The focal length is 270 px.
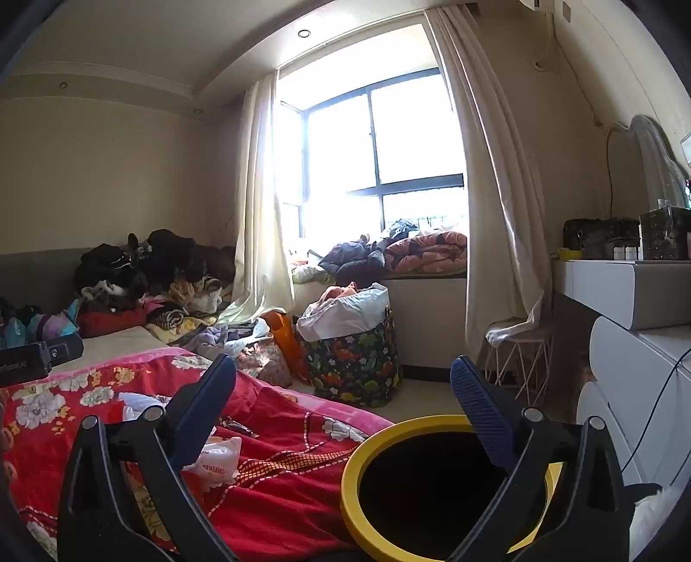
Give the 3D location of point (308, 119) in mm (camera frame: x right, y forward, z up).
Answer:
(-433, 2780, 2021)

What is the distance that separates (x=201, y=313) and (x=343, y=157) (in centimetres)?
203.8

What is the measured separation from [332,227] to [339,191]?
0.384m

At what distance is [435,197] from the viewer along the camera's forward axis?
2112mm

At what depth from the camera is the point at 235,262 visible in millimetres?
2074

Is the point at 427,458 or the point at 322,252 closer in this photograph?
the point at 427,458

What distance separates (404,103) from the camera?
215.0cm

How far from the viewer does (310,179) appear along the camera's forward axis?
2.815 m

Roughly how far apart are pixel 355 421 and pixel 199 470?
0.283 m

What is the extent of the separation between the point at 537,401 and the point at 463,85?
1.752 meters

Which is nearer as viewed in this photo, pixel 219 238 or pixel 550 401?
pixel 550 401

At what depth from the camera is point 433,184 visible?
209.1 centimetres

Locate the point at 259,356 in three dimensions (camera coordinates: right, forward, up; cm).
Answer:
(-50.8, 150.6, -43.6)

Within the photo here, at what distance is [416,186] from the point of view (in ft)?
7.126

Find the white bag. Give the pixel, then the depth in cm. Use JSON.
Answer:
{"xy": [218, 461], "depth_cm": 23.4}

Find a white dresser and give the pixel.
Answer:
(626,303)

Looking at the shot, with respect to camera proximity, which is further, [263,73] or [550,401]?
[263,73]

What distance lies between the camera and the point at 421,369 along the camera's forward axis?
1551 millimetres

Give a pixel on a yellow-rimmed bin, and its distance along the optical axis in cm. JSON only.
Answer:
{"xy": [359, 467], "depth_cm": 26.2}

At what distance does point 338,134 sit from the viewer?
2.582m
